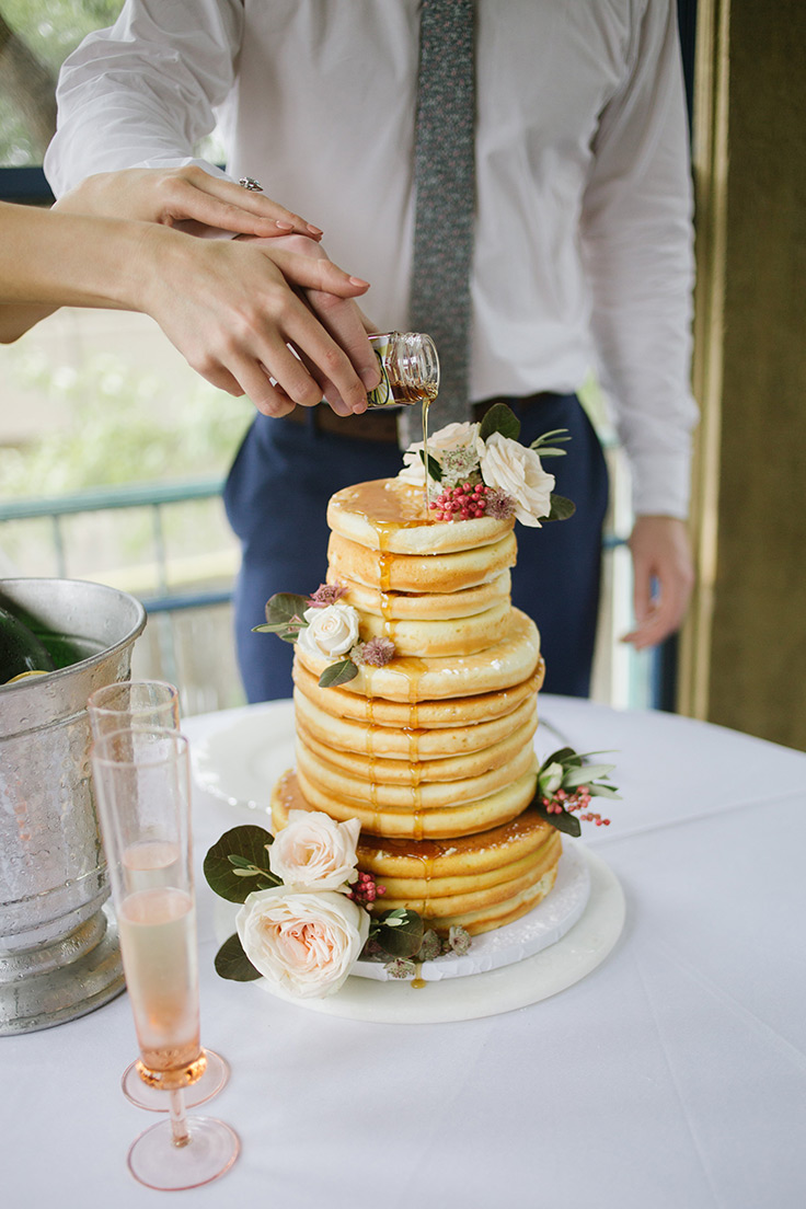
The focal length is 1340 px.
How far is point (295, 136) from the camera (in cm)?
116.2
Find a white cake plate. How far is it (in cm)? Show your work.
Location: (483, 986)
Opposite edges: (266, 992), (618, 934)
Apparent size = √((618 − 266)² + (992 − 934)²) = 357 px
Physical size ≈ 22.0 cm
Distance = focal length × physical size / apparent size = 1340 × 22.0 / 357 = 82.6 cm
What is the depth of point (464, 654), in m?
0.828
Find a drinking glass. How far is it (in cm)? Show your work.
Location: (158, 944)
Opposite edges: (136, 727), (186, 1187)
Apparent size = √((186 − 136)² + (1187 − 727)²) = 463 px
Physical size ≈ 22.9 cm
Distance = focal length × physical size / apparent size = 1340 × 22.9 / 463 = 66.3 cm
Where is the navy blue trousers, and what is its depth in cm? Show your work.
Location: (333, 463)
Opposite edges: (234, 529), (600, 547)
Apparent size = √((600 − 234)² + (547 − 529)²) = 366 px
Physical size ≈ 40.0 cm
Distance = focal length × physical size / apparent size = 1340 × 40.0 / 366 = 146.4 cm
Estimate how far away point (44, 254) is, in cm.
83.7
